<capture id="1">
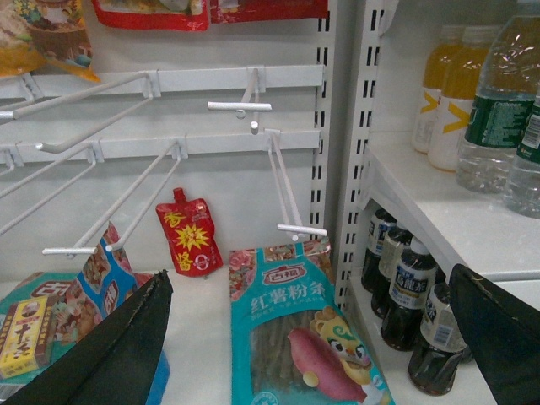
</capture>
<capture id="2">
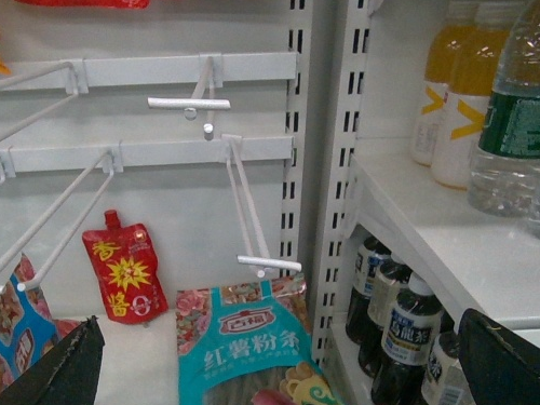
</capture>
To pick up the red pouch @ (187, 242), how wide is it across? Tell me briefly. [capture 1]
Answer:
Approximately 92 mm.
